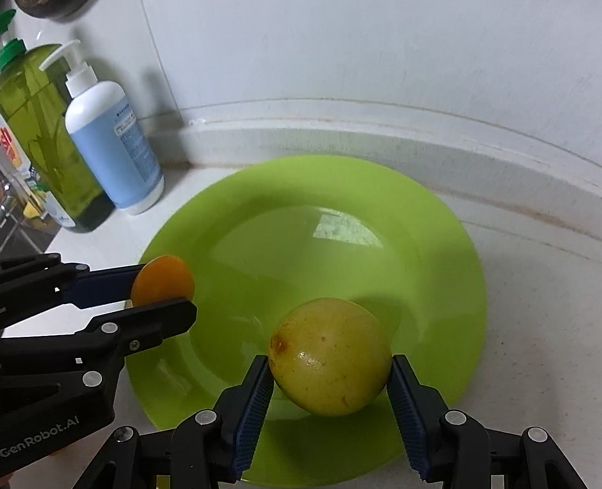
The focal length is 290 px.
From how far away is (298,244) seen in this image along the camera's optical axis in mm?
192

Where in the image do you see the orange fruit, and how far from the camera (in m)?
(162, 279), 0.133 m

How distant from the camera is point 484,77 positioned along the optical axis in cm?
14.3

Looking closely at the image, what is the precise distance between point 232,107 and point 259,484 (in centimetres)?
27.3

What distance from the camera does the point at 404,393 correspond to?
8.2cm

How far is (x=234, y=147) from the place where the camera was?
259 mm

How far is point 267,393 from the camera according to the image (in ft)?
0.330

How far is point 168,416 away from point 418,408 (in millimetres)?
121

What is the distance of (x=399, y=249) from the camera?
0.172 meters

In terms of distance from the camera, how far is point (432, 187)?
0.214 metres

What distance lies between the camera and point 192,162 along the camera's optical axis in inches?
11.51

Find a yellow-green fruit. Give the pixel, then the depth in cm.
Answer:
(332, 357), 8.9 cm

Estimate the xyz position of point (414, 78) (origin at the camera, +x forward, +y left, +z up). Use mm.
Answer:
(168, -73, 118)

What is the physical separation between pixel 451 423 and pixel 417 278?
10.2 centimetres

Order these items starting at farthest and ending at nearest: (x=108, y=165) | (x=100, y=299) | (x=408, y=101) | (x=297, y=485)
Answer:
(x=108, y=165)
(x=408, y=101)
(x=100, y=299)
(x=297, y=485)

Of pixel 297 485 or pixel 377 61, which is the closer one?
pixel 297 485

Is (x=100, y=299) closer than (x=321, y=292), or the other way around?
(x=100, y=299)

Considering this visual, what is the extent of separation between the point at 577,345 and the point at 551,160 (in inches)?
5.34

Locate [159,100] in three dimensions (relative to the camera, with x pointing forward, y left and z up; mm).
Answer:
(254, 150, 154)
